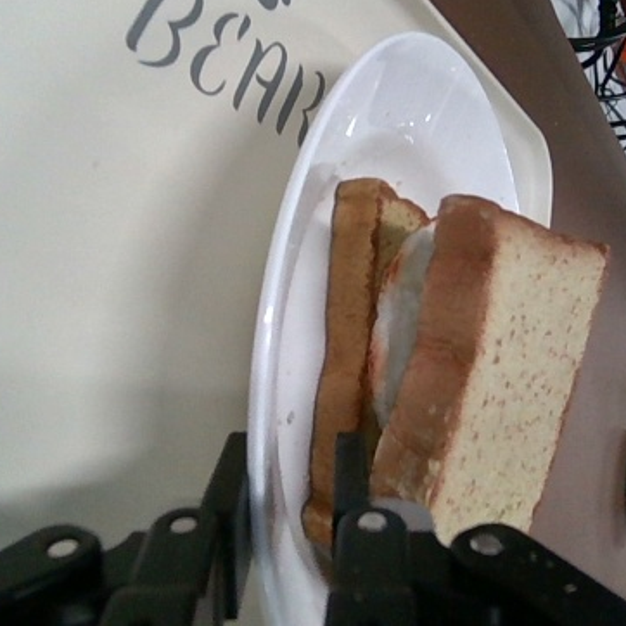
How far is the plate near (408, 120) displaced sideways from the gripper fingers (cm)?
Right: 3.5 centimetres.

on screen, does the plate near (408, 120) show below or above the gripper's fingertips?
Above.

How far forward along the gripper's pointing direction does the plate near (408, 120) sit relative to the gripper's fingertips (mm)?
Around 84 millimetres.

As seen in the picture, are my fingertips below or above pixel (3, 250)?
Below.

